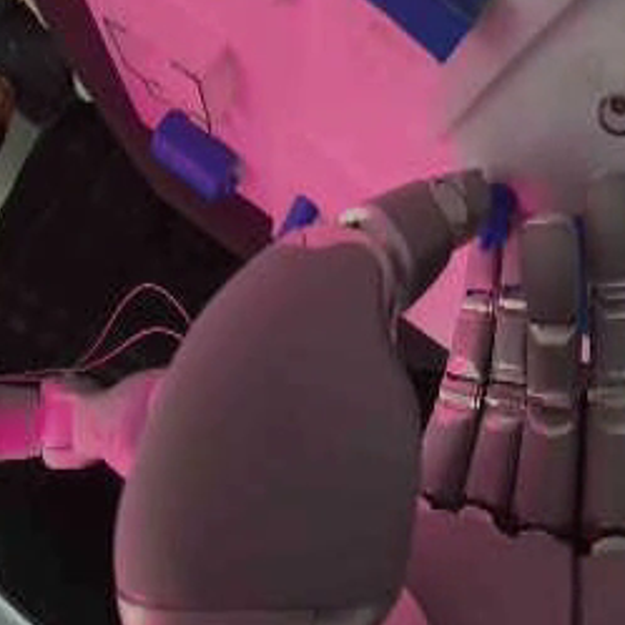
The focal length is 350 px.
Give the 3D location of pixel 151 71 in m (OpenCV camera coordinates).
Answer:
(-0.091, -0.101, 0.159)

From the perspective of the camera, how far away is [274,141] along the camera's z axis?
18.3 centimetres

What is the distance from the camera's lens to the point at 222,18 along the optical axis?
4.76 inches

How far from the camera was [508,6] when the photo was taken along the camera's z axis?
0.053 metres

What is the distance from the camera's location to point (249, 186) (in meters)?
0.270

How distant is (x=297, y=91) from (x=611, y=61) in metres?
0.117

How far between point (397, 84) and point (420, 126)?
0.016m

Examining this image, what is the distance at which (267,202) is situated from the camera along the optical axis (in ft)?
0.885

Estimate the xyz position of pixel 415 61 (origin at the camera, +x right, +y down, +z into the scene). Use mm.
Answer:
(27, -59, 85)

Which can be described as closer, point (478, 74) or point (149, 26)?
point (478, 74)

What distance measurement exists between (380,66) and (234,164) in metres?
0.161

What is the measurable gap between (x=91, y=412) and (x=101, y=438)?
0.163ft

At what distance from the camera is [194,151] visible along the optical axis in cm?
21.9

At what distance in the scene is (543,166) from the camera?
8.8 cm

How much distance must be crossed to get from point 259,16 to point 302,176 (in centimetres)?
9.3

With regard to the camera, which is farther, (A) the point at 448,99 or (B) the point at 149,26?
(B) the point at 149,26

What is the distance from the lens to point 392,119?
0.113 m

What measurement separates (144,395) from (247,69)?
31.0 cm

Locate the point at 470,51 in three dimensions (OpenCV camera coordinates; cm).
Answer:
(3.7, -5.3, 6.9)

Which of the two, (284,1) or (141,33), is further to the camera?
(141,33)

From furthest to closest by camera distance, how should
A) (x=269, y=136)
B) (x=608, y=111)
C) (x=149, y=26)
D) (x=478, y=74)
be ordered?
1. (x=269, y=136)
2. (x=149, y=26)
3. (x=478, y=74)
4. (x=608, y=111)

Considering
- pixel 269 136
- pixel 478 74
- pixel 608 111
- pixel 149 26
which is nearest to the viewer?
pixel 608 111

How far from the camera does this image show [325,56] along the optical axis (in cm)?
10.9
